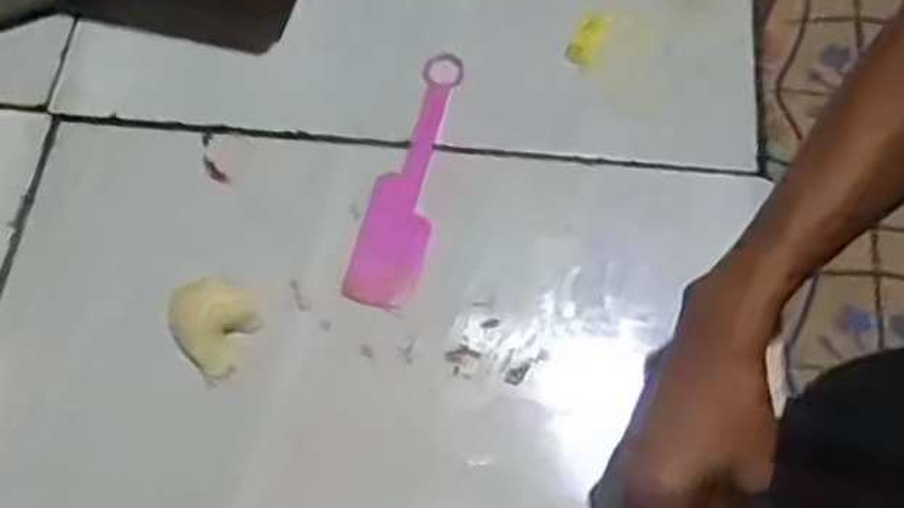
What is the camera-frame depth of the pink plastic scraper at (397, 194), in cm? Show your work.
Edges: (454, 56), (371, 307)
Real size across the view: about 17.7 cm
Size in the image = sqrt((454 - 371)^2 + (307 - 56)^2) = 264 px
Focal length: about 870 px
Distance = focal length * real size / size in the image = 870 * 17.7 / 264 = 58.3 cm
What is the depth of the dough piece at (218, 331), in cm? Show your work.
Edges: (212, 279), (212, 384)
Real size across the view: about 6.5 cm
Size in the image = 384 - 279 = 105 px
Distance = focal length * real size / size in the image = 870 * 6.5 / 105 = 53.9 cm
